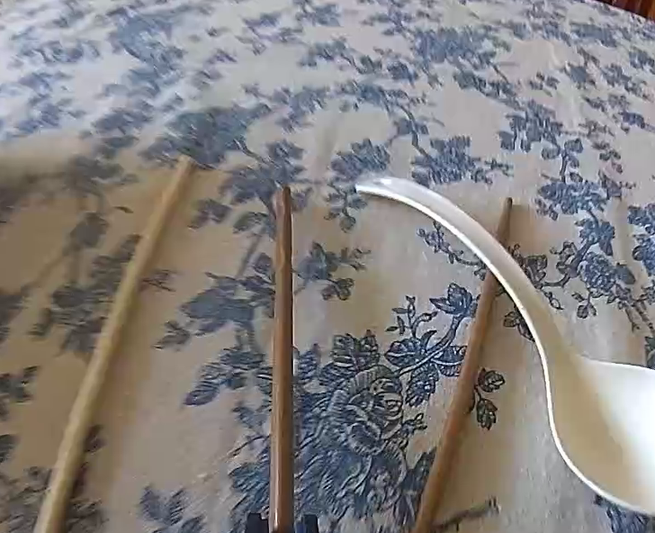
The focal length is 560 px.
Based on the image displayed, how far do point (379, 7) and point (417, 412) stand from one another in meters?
0.37

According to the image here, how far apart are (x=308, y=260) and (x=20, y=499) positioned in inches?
4.97

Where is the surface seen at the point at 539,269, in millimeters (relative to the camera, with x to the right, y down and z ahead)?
(81, -2, 204)

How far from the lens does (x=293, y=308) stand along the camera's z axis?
0.18 meters

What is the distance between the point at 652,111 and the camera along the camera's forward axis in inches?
12.93

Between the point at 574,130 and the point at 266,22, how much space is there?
230mm

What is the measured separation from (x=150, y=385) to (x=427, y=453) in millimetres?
86

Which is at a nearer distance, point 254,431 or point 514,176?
point 254,431

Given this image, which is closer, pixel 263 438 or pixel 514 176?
pixel 263 438

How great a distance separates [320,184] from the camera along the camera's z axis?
236mm

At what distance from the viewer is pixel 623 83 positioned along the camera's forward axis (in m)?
0.36

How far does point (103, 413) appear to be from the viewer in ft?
0.51

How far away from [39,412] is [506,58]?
13.89 inches

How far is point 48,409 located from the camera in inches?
6.08

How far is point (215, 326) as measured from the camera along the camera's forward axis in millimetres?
179

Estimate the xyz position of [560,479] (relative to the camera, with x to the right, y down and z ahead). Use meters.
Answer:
(0.069, 0.058, 0.142)

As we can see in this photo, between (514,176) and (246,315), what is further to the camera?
(514,176)

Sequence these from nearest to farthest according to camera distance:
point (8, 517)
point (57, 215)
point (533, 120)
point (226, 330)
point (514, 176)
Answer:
point (8, 517) < point (226, 330) < point (57, 215) < point (514, 176) < point (533, 120)

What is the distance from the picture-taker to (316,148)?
0.26 meters

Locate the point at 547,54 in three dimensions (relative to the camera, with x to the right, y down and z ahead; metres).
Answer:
(0.164, -0.167, 0.376)

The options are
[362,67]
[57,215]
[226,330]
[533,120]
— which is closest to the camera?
[226,330]

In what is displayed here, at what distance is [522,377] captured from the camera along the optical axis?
0.17 meters

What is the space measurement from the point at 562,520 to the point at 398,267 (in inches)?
4.09
